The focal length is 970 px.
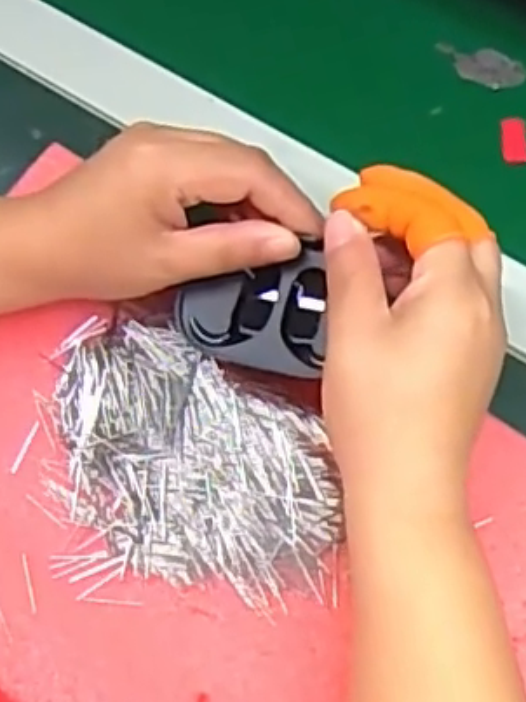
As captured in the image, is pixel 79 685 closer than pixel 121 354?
Yes

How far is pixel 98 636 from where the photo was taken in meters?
0.41

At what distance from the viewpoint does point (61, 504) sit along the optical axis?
1.396ft

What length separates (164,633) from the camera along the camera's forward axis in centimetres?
40.8

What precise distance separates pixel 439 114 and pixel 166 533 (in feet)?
0.85

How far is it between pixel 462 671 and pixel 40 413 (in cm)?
21.3

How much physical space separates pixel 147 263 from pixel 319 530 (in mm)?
136

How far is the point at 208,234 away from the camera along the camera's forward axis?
0.41 m

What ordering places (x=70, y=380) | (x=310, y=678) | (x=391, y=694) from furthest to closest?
1. (x=70, y=380)
2. (x=310, y=678)
3. (x=391, y=694)

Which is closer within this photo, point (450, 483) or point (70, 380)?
point (450, 483)

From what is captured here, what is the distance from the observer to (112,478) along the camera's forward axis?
1.399 feet

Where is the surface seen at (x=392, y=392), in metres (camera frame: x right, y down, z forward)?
(0.046, 0.015, 0.345)

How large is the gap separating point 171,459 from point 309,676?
0.11 m

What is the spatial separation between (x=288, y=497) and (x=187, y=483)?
0.04 metres

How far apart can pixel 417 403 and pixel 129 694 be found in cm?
17.3

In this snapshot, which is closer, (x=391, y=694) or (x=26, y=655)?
(x=391, y=694)

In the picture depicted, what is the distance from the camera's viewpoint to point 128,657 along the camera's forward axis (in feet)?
1.33

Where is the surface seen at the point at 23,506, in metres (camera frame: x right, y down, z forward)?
(-0.105, 0.068, 0.427)

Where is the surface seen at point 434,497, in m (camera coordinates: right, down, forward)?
(0.061, 0.052, 0.344)

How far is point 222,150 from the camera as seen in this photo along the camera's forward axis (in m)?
0.39

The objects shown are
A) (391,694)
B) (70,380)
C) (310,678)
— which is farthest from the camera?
(70,380)

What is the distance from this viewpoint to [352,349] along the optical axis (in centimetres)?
35.6

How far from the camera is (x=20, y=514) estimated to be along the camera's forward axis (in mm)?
425
